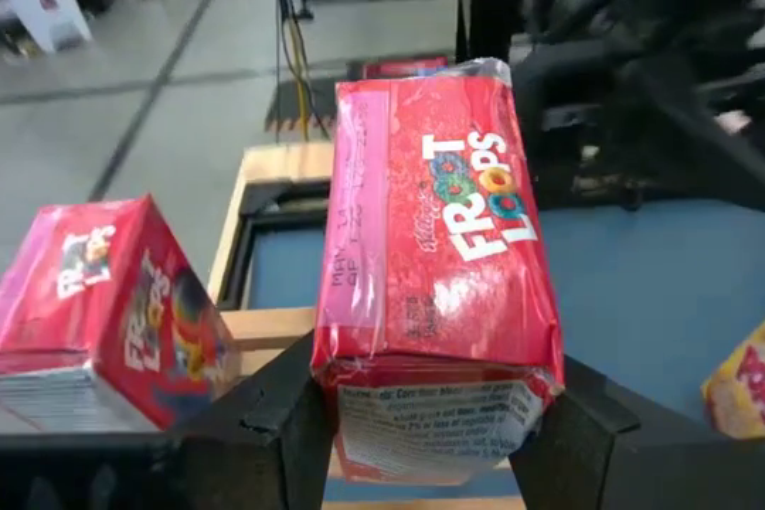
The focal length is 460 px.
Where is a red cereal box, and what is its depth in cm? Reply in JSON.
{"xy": [439, 353], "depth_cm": 6.5}
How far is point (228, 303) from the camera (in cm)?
46.6
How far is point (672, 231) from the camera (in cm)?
49.6
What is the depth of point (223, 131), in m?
2.170
